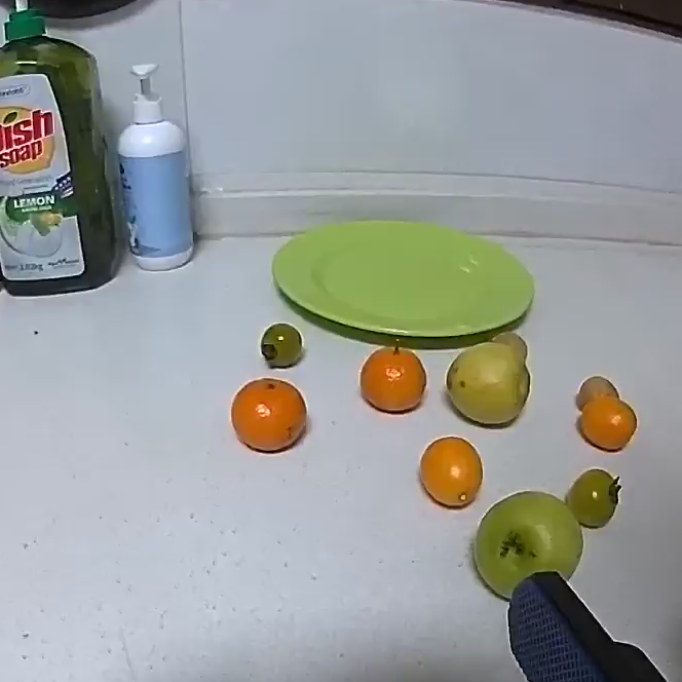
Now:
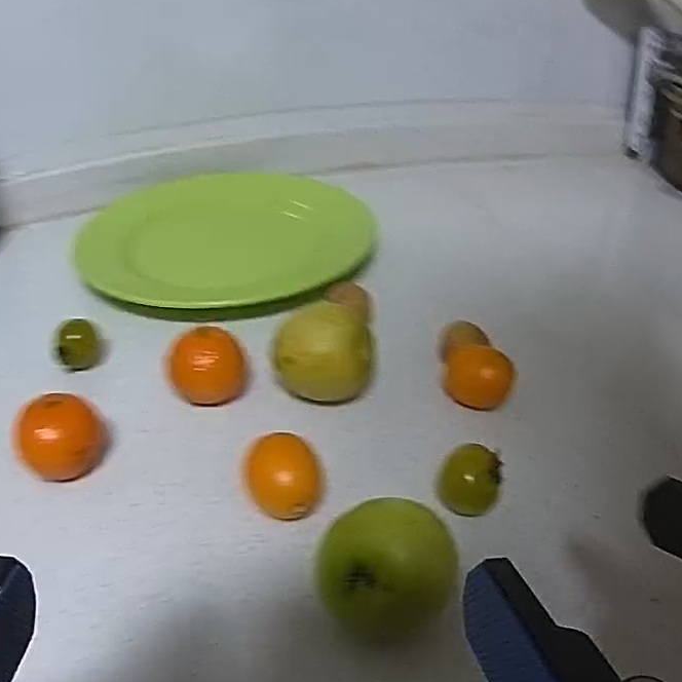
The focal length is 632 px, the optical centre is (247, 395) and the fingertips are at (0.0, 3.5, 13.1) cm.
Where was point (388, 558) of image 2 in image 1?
[536, 534]
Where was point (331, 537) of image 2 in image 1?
[490, 516]
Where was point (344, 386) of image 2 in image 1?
[505, 412]
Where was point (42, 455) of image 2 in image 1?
[255, 427]
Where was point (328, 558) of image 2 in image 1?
[487, 530]
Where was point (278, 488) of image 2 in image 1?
[450, 479]
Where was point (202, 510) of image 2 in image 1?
[383, 490]
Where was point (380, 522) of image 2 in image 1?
[531, 507]
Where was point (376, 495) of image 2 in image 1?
[529, 489]
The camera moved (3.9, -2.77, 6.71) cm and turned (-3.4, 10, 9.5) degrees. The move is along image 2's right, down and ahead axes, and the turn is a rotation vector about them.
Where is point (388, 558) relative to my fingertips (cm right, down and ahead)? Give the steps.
Match in image 1: (536, 534)
Lens distortion: noticeable, but triangulation still works here
Without the rotation = (536, 534) rotated by (3.4, -10, -9.5) degrees = (424, 451)
Disparity in y = 451 - 558 = -107 px
Pixels from centre = 451 - 395 = 56 px
Depth = (focal length * move down - pixels from centre * move ahead) / disparity = (632 * (-2.77) - 56 * 6.71) / (-107) = (-1750.64 - 375.76) / (-107) = -2126.4 / (-107) = 19.9 cm
Right of the camera: about 4.6 cm
Down from the camera: about 5.3 cm
Offset = (right, down, depth) - fingertips = (4.6, 5.3, 19.9) - (0.0, 3.5, 13.1) = (4.6, 1.8, 6.8) cm
Between the fingers? no
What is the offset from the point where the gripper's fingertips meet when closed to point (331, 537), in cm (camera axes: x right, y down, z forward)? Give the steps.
Match in image 1: (490, 516)
Lens distortion: noticeable, but triangulation still works here
Without the rotation = (490, 516) rotated by (3.4, -10, -9.5) degrees = (382, 442)
Disparity in y = 442 - 537 = -95 px
Pixels from centre = 442 - 395 = 47 px
Depth = (focal length * move down - pixels from centre * move ahead) / disparity = (632 * (-2.77) - 47 * 6.71) / (-95) = (-1750.64 - 315.37) / (-95) = -2066.01 / (-95) = 21.7 cm
Right of the camera = (x - centre x) * depth / focal length = (331 - 247) * 21.7 / 632 = 2.9 cm
Down from the camera = (y - centre y) * depth / focal length = (537 - 395) * 21.7 / 632 = 4.9 cm
Offset = (right, down, depth) - fingertips = (2.9, 4.9, 21.7) - (0.0, 3.5, 13.1) = (2.9, 1.4, 8.6) cm
Between the fingers? no
